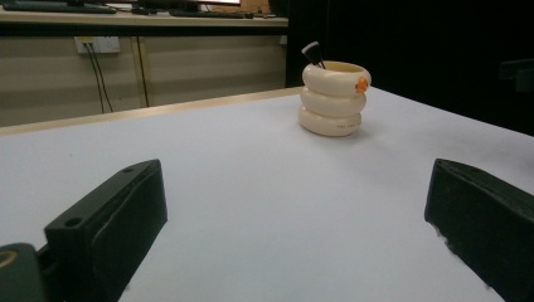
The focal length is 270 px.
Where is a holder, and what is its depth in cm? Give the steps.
Pixel: (334, 97)
Edge pixels: (300, 94), (365, 102)
Span in the image = √((365 − 300)² + (102 − 94)²) = 65 px
True span ≈ 9.7 cm
Distance from the camera = focal length × true span ÷ span in the image = 270 × 9.7 ÷ 65 = 40.3 cm
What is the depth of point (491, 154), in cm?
40.8
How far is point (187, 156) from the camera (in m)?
0.349
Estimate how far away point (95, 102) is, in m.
1.356
